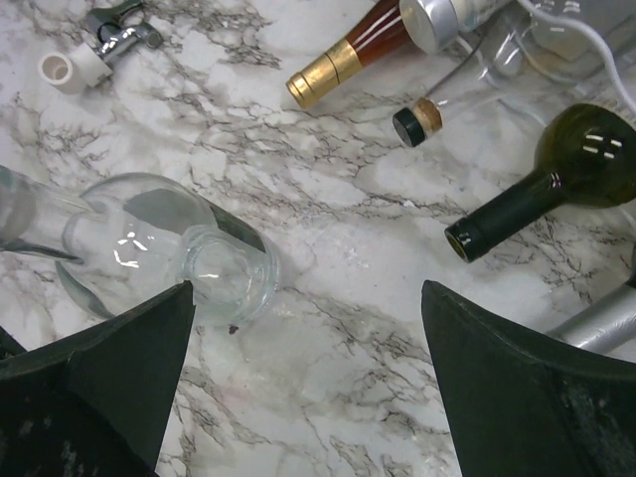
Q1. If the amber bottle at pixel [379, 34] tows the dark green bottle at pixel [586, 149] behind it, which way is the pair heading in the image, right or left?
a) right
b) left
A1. b

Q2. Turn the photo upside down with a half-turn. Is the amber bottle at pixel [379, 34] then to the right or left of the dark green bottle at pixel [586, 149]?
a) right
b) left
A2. a

